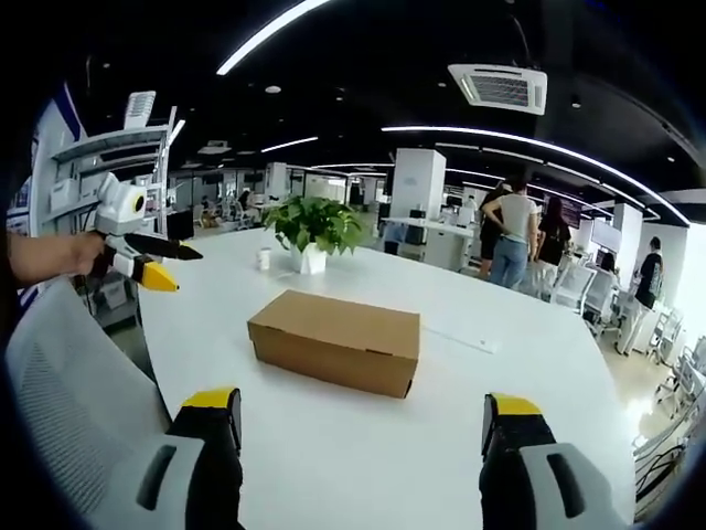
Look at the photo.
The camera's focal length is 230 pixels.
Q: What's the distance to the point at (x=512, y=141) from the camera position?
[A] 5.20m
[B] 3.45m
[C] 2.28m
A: B
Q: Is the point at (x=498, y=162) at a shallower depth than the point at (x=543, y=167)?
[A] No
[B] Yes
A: A
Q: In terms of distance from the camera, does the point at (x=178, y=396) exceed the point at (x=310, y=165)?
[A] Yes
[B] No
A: B
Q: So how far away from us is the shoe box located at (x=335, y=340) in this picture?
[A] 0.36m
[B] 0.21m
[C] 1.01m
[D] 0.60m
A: A
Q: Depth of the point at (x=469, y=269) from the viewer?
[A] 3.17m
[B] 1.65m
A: A
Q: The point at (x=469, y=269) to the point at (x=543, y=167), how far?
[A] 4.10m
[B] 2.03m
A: A
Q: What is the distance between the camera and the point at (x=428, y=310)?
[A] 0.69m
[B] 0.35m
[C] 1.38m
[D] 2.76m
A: A
